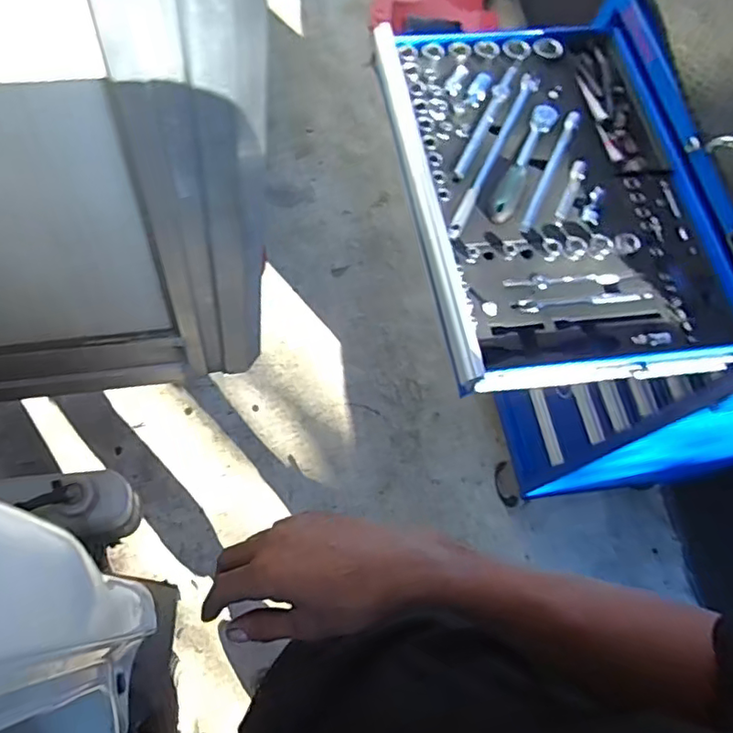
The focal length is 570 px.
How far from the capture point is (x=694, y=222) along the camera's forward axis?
91.2 centimetres

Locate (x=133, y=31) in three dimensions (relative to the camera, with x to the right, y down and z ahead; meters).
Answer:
(-0.135, -0.189, 0.322)

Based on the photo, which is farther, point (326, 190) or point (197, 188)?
point (326, 190)

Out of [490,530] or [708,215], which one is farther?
[490,530]

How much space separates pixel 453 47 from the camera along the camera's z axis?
3.339 ft

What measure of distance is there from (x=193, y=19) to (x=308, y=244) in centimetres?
164.7

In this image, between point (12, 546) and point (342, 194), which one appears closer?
point (12, 546)

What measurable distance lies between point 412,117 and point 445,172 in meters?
0.10

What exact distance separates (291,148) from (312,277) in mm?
480

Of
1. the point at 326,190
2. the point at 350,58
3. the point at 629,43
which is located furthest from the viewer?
the point at 350,58

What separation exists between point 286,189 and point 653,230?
138.3cm

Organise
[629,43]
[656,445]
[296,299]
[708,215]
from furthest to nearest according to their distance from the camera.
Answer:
1. [296,299]
2. [656,445]
3. [629,43]
4. [708,215]

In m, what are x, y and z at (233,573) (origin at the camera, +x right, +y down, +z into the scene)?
(-0.256, 0.391, 1.031)

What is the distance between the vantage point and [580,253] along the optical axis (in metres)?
0.87

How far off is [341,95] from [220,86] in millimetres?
2147

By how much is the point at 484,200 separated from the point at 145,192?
0.57 meters

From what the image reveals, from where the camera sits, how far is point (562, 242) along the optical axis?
2.890ft

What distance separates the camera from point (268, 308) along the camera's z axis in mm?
1806

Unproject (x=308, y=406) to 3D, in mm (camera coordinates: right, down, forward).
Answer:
(-191, 128, 1737)

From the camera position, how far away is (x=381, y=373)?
184.0cm

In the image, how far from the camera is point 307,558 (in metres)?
1.13

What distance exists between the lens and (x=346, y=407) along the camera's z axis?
67.18 inches

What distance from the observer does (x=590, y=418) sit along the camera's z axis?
1.21m
